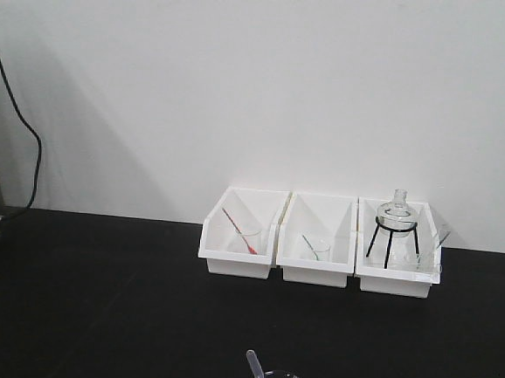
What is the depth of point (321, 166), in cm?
100.3
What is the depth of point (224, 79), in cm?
96.1
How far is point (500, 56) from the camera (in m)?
0.841
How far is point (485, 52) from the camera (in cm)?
84.2
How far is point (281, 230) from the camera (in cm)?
88.5
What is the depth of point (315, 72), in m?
0.921
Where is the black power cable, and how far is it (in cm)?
(38, 163), 113.8 cm
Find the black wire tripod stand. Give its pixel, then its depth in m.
(387, 252), 0.983 m
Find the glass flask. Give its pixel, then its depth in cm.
(398, 216), 84.7 cm
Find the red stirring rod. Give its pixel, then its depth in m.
(252, 250), 0.992 m
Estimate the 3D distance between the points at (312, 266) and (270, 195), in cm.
26.2
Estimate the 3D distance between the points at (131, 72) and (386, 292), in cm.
75.2
